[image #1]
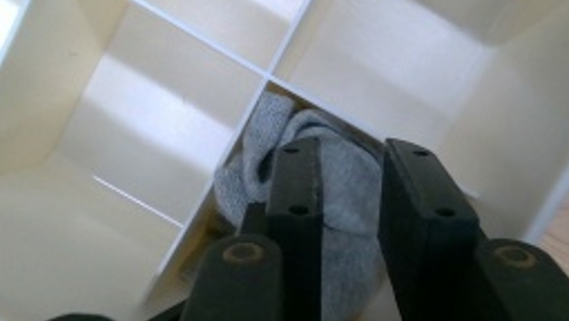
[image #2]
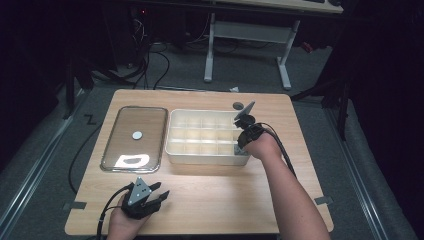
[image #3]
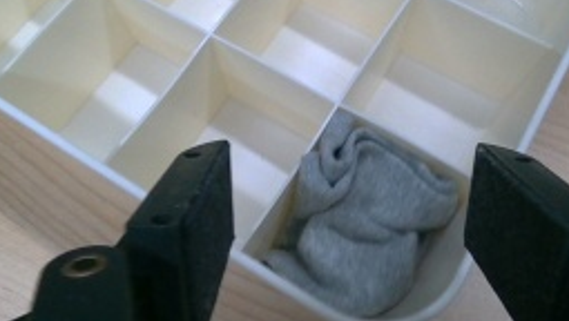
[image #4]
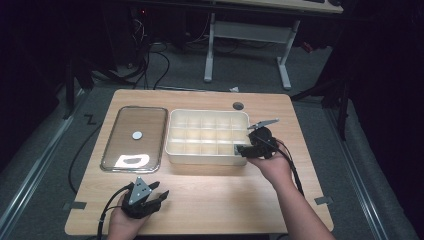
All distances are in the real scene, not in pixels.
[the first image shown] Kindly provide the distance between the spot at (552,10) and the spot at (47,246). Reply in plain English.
The distance of the spot at (552,10) from the spot at (47,246) is about 14.6 centimeters.

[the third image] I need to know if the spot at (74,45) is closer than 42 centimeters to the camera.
yes

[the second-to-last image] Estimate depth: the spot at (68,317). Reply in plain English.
The spot at (68,317) is at a depth of 6.0 centimeters.

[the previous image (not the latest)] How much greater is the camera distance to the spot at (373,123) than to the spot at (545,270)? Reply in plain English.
The spot at (373,123) is farther from the camera than the spot at (545,270) by 10.1 centimeters.

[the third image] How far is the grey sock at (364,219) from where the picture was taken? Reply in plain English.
The range from the camera to the grey sock at (364,219) is 17.6 centimeters.

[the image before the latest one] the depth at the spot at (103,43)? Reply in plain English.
The distance from the camera to the spot at (103,43) is 22.7 centimeters.

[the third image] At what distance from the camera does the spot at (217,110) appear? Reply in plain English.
Looking through the camera, the spot at (217,110) is about 22.7 centimeters away.

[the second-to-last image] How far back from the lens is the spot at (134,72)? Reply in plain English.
The spot at (134,72) appears at a camera distance of 23.9 centimeters.

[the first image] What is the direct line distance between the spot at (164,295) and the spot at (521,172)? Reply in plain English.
distance from the spot at (164,295) to the spot at (521,172) is roughly 9.3 centimeters

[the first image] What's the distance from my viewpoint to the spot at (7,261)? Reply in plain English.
The depth of the spot at (7,261) is 11.0 centimeters.

